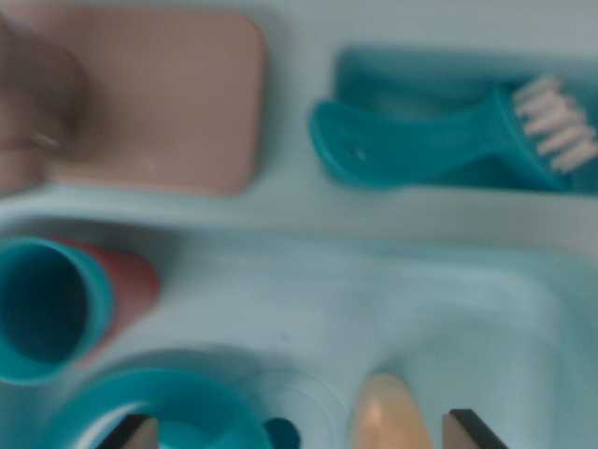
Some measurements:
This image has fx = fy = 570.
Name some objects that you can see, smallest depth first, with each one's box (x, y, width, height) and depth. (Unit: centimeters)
brown faucet: [0, 13, 86, 182]; 13.3 cm
orange plastic object: [4, 3, 262, 192]; 15.0 cm
teal scrub brush: [310, 76, 288, 115]; 17.2 cm
orange plastic object: [351, 374, 83, 75]; 17.4 cm
orange plastic object: [54, 239, 106, 125]; 19.8 cm
teal bowl: [38, 369, 234, 80]; 20.8 cm
teal and red cup: [0, 237, 159, 147]; 20.9 cm

